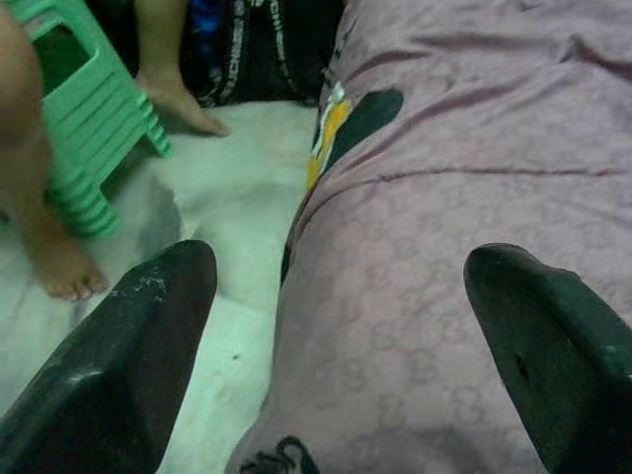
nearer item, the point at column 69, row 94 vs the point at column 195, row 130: the point at column 69, row 94
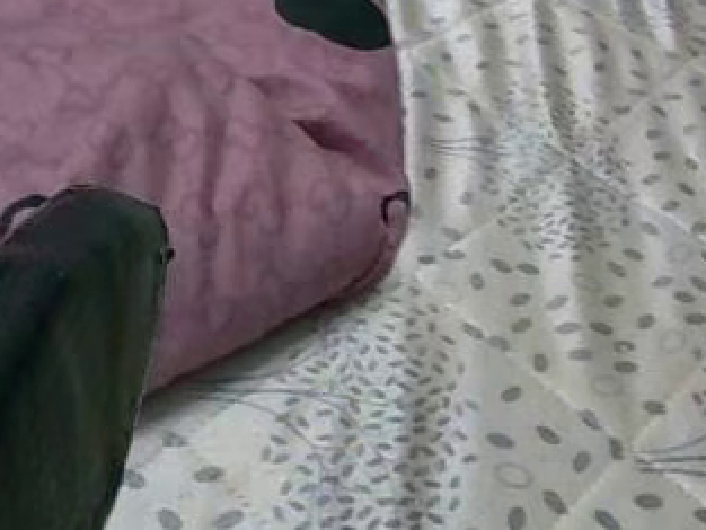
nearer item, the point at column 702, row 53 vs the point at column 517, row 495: the point at column 517, row 495
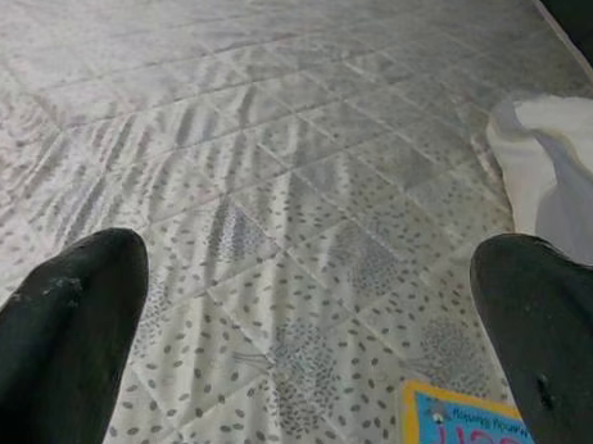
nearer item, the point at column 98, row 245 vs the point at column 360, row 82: the point at column 98, row 245
